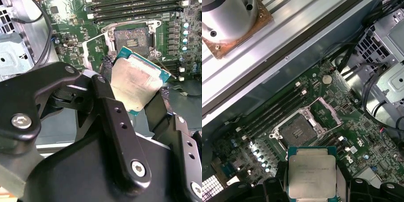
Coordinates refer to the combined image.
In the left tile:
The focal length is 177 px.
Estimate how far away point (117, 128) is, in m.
0.074
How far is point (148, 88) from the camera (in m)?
0.143
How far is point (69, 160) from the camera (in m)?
0.060
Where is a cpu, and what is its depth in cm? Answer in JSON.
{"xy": [135, 84], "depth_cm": 14.1}
